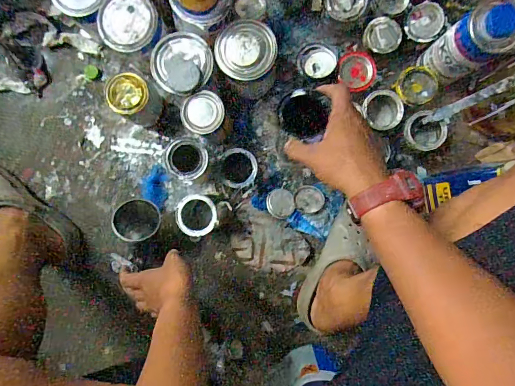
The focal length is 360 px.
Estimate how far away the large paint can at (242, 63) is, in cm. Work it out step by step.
Endpoints: (246, 19), (246, 98)
Real span ≈ 14.6 cm
Apparent span = 98 − 19 = 79 px
Distance = focal length × real span / apparent span = 360 × 14.6 / 79 = 66.5 cm
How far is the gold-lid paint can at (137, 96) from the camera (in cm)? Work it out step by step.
Endpoints: (105, 83), (161, 112)
Real span ≈ 12.1 cm
Apparent span = √((161 − 105)² + (112 − 83)²) = 63 px
Distance = focal length × real span / apparent span = 360 × 12.1 / 63 = 69.1 cm
